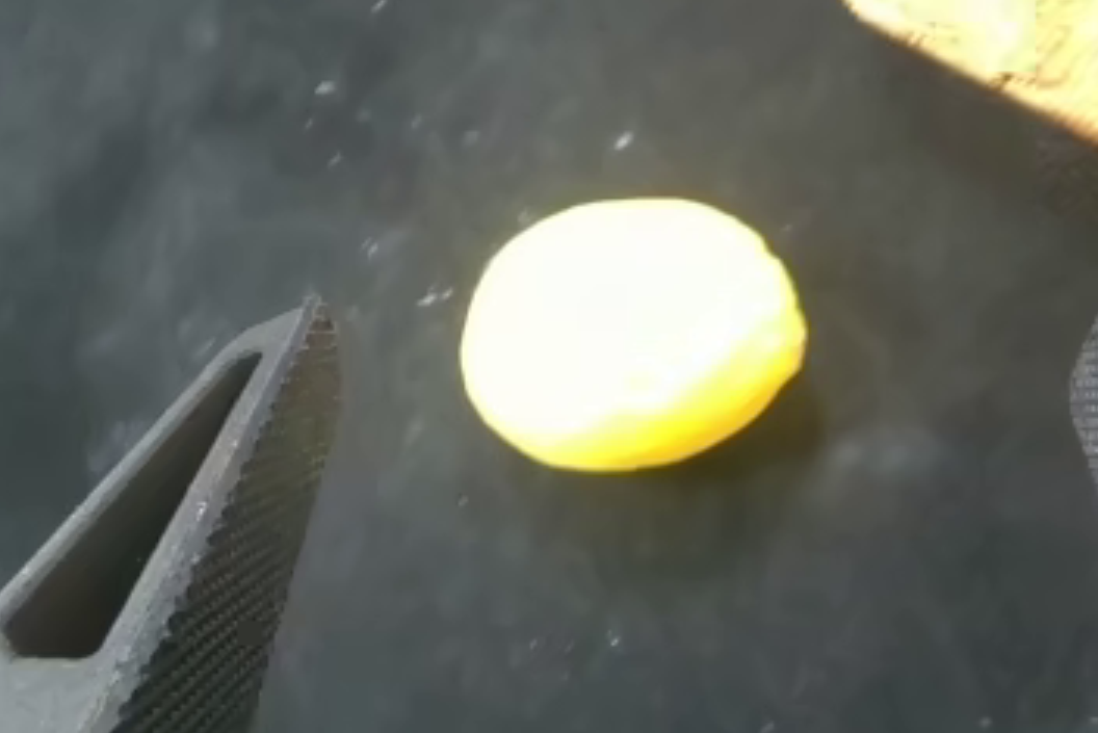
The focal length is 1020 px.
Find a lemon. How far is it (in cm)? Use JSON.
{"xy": [634, 332], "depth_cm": 23.0}
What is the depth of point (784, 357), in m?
0.234
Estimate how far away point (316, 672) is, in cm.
27.5
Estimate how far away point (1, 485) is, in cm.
33.0
